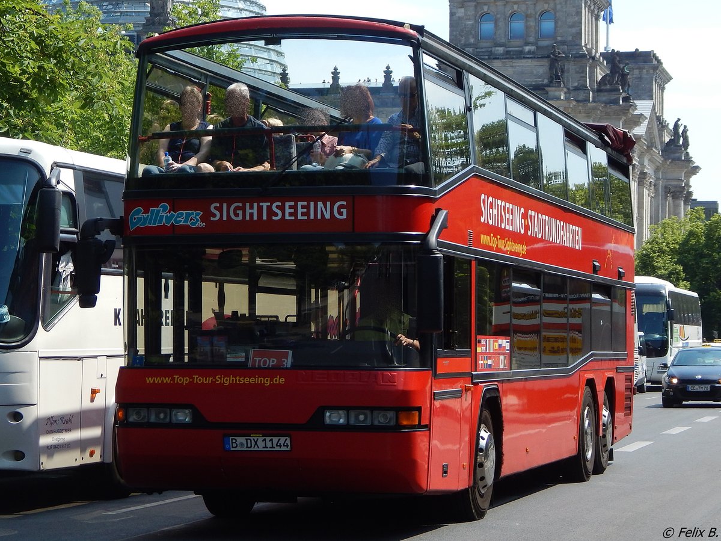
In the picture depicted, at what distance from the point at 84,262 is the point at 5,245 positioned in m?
2.21

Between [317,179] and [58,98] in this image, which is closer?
[317,179]

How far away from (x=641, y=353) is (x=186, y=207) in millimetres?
20762

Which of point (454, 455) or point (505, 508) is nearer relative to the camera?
point (454, 455)

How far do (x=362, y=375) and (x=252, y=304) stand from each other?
0.95m

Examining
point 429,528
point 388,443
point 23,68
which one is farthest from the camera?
point 23,68

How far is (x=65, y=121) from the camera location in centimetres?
2597

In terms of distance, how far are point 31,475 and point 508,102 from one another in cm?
768

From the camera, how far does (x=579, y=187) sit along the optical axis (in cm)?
1452

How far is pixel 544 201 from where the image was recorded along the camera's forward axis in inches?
502

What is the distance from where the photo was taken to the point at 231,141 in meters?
9.24

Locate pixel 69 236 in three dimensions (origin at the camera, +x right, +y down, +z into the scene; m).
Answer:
(-2.68, -0.32, 11.59)

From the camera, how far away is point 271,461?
8813mm

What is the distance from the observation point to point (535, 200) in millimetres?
12414

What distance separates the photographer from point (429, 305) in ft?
27.8

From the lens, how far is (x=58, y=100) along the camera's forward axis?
1784 centimetres

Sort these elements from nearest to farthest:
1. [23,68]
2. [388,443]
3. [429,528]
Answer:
1. [388,443]
2. [429,528]
3. [23,68]

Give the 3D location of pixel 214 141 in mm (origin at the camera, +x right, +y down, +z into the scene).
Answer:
(-1080, -955, 9296)

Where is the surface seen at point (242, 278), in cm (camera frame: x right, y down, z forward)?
(-84, 6, 897)

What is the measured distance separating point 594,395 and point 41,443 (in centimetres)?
673

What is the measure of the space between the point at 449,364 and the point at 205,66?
316 centimetres

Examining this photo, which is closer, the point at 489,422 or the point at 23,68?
the point at 489,422

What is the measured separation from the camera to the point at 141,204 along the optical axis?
30.5 ft
